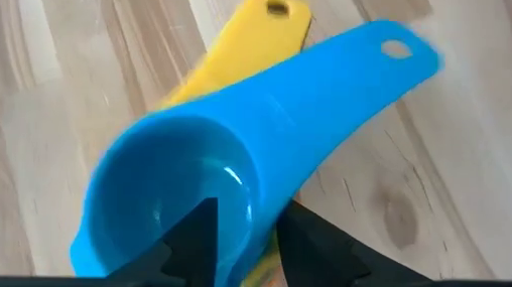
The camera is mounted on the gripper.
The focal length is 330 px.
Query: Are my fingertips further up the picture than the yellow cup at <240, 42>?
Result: no
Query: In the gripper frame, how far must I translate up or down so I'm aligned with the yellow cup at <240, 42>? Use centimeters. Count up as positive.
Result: 5
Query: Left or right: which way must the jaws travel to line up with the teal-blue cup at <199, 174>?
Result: left
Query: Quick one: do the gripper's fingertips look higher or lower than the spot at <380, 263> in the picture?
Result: higher
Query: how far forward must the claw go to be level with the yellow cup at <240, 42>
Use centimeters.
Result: 4
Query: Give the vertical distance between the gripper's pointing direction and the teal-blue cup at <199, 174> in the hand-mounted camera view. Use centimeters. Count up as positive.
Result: 1
